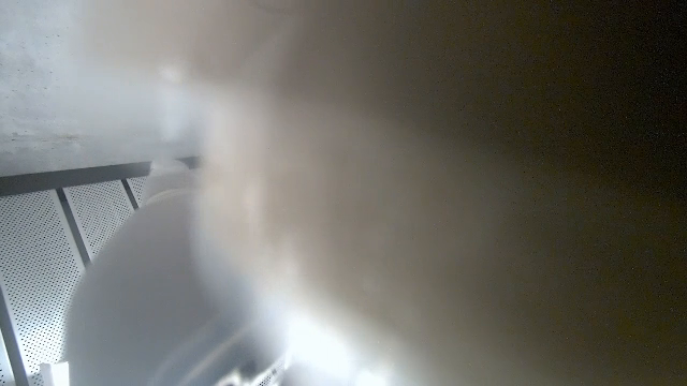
Identify whichever of the spot at pixel (97, 187) and the spot at pixel (188, 16) lies farther from the camera.
The spot at pixel (97, 187)
Give me the range from the camera to the spot at pixel (163, 130).
Approximately 1.162 metres
For this photo, is the spot at pixel (154, 119) or the spot at pixel (98, 88) closer to the camera?
The spot at pixel (98, 88)
How far into the scene is the spot at pixel (82, 248), counting from the camera?
Approximately 0.892 metres
How far back from the lens is the spot at pixel (83, 196)?
Approximately 0.987 metres
How long would a straight line from the spot at pixel (98, 88) to the spot at pixel (83, 196) be?
Approximately 0.424 metres
If you measured straight from the spot at pixel (154, 119) to the spot at pixel (188, 16) with a ruler, what would you get?
Approximately 0.465 metres
